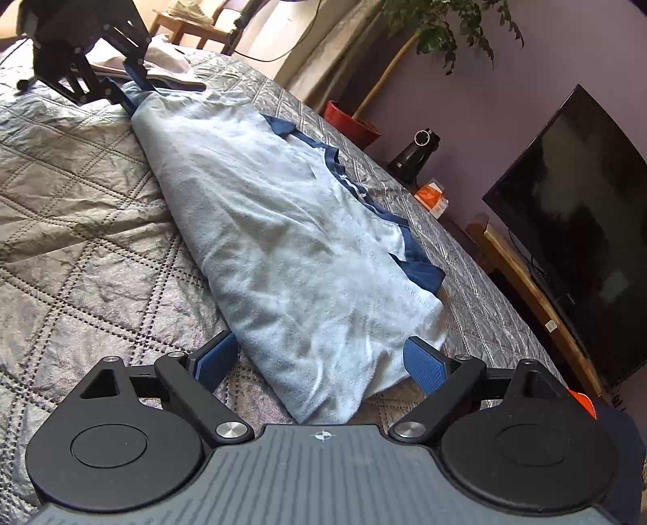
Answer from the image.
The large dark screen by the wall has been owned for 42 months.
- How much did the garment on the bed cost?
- The photo can't tell us that.
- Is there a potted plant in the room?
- Yes, there is.
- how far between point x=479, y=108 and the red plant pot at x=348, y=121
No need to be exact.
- approx. 22 in
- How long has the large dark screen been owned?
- 42 months.
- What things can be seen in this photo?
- A pale blue garment with dark blue trim on a grey quilted bed, a plant in a red pot, a large dark screen, a wooden chair and parts of black grippers.
